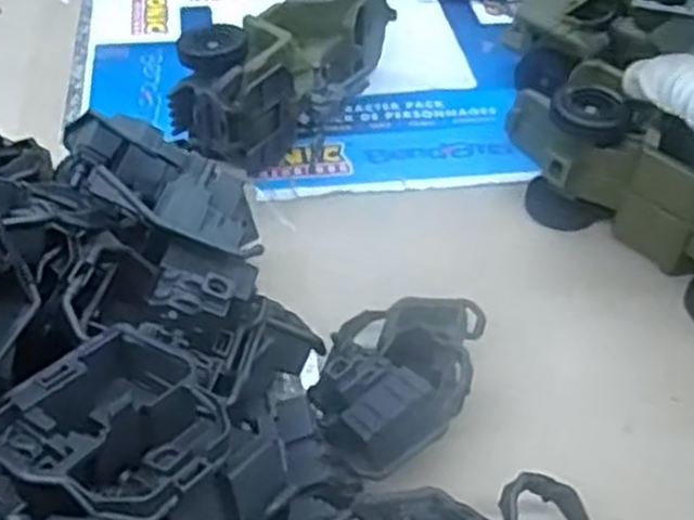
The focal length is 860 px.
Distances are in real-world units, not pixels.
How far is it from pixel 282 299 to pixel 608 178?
0.673 feet

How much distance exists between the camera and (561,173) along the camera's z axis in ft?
1.667

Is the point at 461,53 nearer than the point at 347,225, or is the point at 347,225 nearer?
the point at 347,225

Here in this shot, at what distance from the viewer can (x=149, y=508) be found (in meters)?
0.243

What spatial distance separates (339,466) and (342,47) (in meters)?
0.323

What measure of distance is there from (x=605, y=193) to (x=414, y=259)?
0.120 metres

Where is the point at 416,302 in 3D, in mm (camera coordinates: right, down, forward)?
(36, 22, 447)

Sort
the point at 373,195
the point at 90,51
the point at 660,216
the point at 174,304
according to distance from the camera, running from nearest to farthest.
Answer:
the point at 174,304 < the point at 660,216 < the point at 373,195 < the point at 90,51

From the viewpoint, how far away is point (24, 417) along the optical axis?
26.9cm

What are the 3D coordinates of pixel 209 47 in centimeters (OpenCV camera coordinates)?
(-8.5, -13.3, 52.7)

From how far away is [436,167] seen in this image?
1.889ft

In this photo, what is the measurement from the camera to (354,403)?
374 mm

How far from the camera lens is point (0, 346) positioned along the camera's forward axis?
0.307 m

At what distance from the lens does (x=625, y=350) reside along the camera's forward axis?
1.567ft

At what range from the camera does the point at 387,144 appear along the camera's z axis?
59.1cm

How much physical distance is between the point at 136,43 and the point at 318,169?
214 mm

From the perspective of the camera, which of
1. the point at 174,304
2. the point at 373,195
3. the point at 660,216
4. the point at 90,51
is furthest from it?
the point at 90,51

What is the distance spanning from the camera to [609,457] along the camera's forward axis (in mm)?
436

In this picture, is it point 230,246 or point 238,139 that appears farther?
point 238,139

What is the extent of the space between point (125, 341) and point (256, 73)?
0.249 metres

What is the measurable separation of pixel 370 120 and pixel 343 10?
0.079 metres

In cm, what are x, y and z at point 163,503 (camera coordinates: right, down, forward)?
(-5.3, 7.1, 24.7)

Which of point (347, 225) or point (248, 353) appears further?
point (347, 225)
